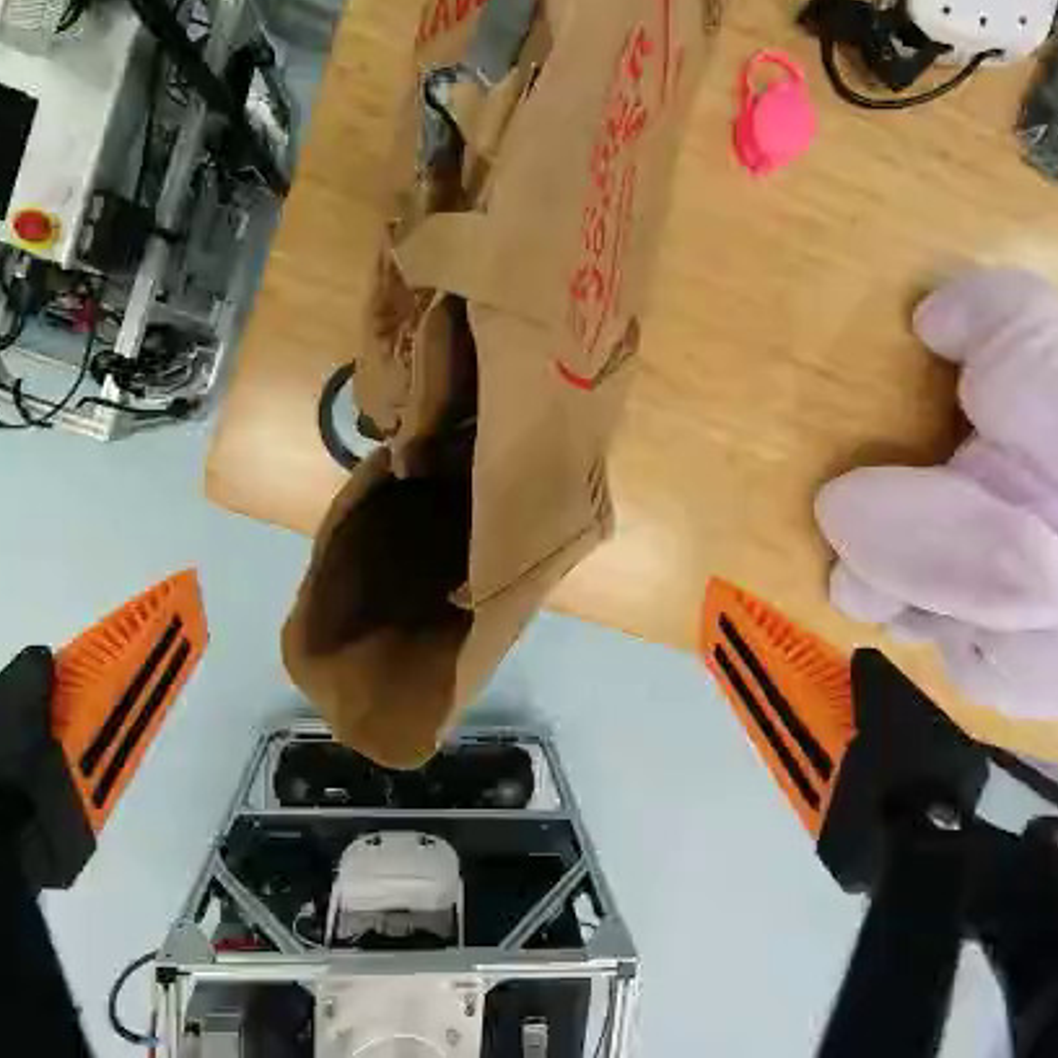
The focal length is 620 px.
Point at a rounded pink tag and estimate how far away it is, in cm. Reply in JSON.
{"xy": [774, 110], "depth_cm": 43.0}
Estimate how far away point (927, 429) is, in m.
0.498
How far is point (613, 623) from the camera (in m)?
0.505
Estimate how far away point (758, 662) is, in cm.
14.8
